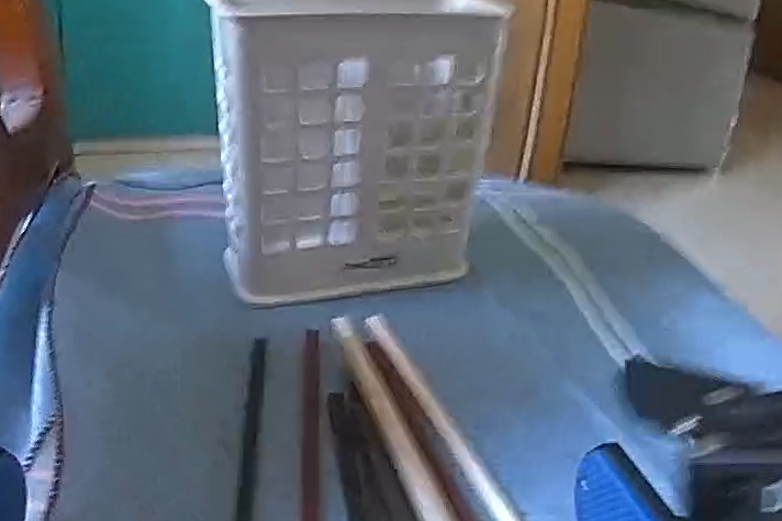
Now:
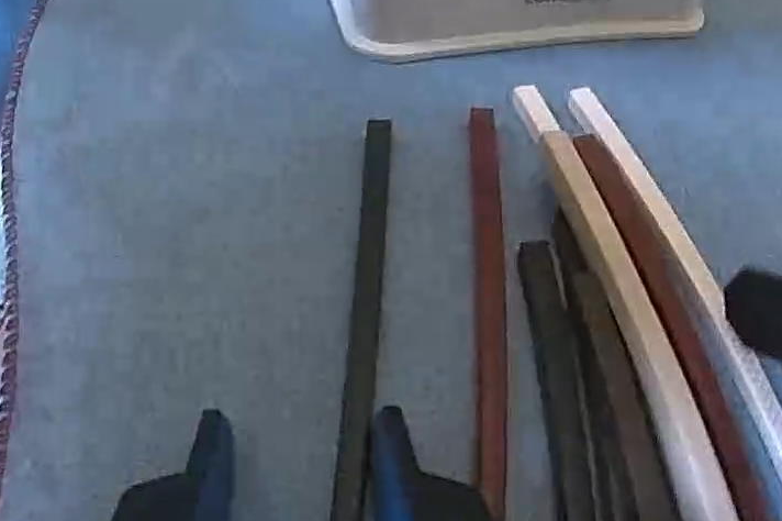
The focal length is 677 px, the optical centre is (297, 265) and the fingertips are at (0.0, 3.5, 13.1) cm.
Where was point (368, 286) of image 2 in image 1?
[251, 434]
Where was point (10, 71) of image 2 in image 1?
[44, 295]
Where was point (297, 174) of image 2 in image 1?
[208, 372]
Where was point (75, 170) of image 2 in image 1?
[82, 358]
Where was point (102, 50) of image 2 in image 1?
[93, 291]
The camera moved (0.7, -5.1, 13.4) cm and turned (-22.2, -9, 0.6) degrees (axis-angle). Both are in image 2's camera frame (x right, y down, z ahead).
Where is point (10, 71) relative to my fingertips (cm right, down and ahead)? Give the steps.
Match in image 1: (44, 295)
Lens distortion: large, but it mostly cancels out here
With the camera's turn undone = (44, 295) rotated by (22.2, 9, -0.6) degrees = (148, 30)
Disparity in x = 148 − 10 = 138 px
Pixels from centre = 148 − 297 = -149 px
Depth = (focal length × move right − pixels from centre × move ahead) ÷ disparity = (677 × 0.7 − (-149) × 13.4) ÷ 138 = (473.9 − (-1996.6)) ÷ 138 = 2470.5 ÷ 138 = 17.9 cm
Right of the camera ≈ -8.4 cm
Down from the camera ≈ -5.7 cm
Offset = (right, down, depth) − fingertips = (-8.4, -5.7, 17.9) − (0.0, 3.5, 13.1) = (-8.4, -9.2, 4.8) cm
Would closing now pinch that exact spot? no
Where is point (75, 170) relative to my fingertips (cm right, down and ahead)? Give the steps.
Match in image 1: (82, 358)
Lens distortion: small
With the camera's turn undone = (82, 358) rotated by (22.2, 9, -0.6) degrees = (192, 94)
Disparity in x = 192 − 75 = 117 px
Pixels from centre = 192 − 297 = -105 px
Depth = (focal length × move right − pixels from centre × move ahead) ÷ disparity = (677 × 0.7 − (-105) × 13.4) ÷ 117 = (473.9 − (-1407)) ÷ 117 = 1880.9 ÷ 117 = 16.1 cm
Right of the camera ≈ -5.5 cm
Down from the camera ≈ -2.4 cm
Offset = (right, down, depth) − fingertips = (-5.5, -2.4, 16.1) − (0.0, 3.5, 13.1) = (-5.5, -5.9, 3.0) cm
Would closing now pinch that exact spot? no
